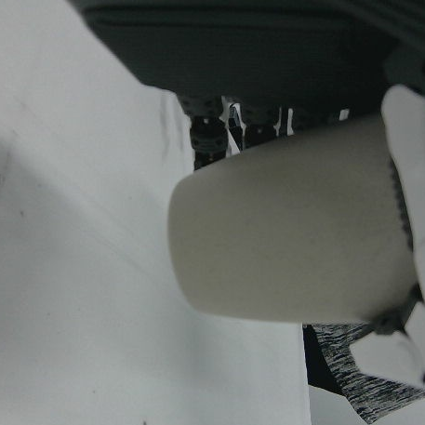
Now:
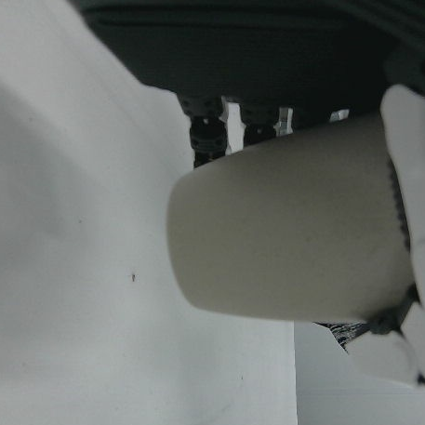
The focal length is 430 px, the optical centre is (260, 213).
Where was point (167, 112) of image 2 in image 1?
hidden
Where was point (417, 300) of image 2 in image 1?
on the gripper
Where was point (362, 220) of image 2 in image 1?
moved
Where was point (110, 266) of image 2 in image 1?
[122, 424]
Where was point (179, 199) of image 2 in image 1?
moved
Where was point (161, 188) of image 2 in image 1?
[169, 321]
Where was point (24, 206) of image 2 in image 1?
[43, 401]
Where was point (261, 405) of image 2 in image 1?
out of view
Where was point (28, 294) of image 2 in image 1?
out of view
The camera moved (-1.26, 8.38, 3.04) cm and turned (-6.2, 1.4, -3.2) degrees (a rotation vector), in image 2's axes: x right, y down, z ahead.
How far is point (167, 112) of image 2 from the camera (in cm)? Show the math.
Same point in image 1: hidden, so can't triangulate
Depth by eye ~ 46.0 cm
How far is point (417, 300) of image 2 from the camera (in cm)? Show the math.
Same point in image 1: it moves with the camera, so can't triangulate
Depth by eye ~ 9.2 cm
